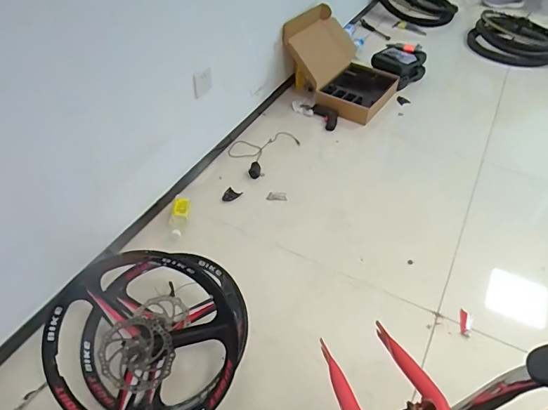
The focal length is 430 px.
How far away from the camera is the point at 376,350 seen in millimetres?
1108

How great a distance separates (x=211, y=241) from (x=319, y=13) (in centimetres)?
128.5

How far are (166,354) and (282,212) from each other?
2.308ft

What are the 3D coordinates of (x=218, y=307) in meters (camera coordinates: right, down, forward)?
(-0.121, 0.226, 0.935)

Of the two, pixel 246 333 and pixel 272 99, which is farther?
pixel 272 99

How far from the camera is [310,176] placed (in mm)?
1648

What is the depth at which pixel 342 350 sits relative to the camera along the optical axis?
1113 mm

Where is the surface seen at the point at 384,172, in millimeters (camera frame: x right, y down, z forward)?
(439, -130, 1692)

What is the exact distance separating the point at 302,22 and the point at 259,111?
16.79 inches

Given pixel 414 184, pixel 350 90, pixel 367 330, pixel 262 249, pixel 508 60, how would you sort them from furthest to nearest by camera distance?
pixel 508 60 → pixel 350 90 → pixel 414 184 → pixel 262 249 → pixel 367 330

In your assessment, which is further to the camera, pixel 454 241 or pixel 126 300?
pixel 454 241

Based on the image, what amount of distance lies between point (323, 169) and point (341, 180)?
85mm

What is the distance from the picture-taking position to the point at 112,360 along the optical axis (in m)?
0.874

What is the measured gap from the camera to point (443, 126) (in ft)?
6.382

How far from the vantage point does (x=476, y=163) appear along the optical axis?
1.719 m

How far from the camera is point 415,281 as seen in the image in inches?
50.14

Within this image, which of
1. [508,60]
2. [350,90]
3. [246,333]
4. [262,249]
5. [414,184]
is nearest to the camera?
[246,333]

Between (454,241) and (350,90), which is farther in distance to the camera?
(350,90)

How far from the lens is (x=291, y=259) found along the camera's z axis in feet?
4.358

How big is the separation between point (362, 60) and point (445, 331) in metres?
1.478

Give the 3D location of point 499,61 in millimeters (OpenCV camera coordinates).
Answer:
(1320, -840, 2494)

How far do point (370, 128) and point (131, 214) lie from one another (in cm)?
108.5

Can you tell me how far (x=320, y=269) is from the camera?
51.01 inches
